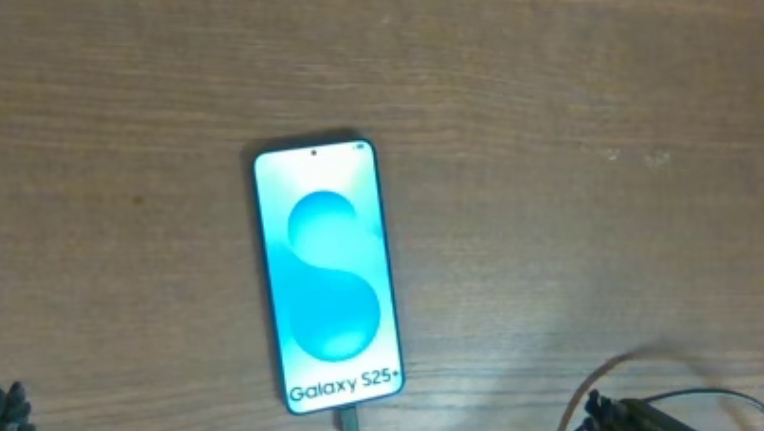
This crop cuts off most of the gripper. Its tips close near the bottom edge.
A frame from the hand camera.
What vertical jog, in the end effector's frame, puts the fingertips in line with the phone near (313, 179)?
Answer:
down by 0.072 meters
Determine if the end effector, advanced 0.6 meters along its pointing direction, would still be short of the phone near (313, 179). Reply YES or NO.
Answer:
NO
